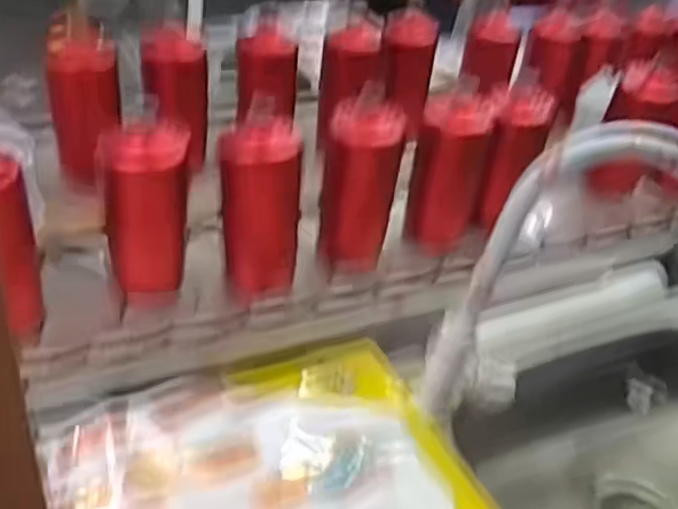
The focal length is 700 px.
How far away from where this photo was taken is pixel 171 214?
0.689 metres

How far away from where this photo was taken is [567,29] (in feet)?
3.818

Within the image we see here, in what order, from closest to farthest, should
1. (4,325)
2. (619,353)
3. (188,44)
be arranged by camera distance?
1. (4,325)
2. (619,353)
3. (188,44)

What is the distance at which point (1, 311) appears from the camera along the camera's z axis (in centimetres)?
25.0

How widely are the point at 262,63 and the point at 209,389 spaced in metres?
0.496

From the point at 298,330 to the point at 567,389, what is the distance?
0.308 meters

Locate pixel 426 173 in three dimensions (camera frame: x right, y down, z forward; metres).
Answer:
(0.104, -0.096, 0.833)

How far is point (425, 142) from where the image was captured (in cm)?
81.1

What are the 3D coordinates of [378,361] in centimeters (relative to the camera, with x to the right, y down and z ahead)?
(4.0, 10.9, 71.5)

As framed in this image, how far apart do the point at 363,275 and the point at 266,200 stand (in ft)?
0.534

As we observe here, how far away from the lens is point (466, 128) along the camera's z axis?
0.797 metres

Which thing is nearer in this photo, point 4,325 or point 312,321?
point 4,325

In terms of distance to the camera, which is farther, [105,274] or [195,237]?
[195,237]

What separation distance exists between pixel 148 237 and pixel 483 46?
0.668 m

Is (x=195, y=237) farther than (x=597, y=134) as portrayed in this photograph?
Yes

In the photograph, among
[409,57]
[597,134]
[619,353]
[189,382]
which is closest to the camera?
[597,134]

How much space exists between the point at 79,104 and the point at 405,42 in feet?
1.547

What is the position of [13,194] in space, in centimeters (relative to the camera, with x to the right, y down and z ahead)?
(-27.9, -5.2, 60.1)

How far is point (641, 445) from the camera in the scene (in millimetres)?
778

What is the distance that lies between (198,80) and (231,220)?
302 mm

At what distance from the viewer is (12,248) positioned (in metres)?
0.609

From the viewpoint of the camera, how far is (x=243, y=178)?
70.1 centimetres

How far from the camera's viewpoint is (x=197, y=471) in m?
0.558
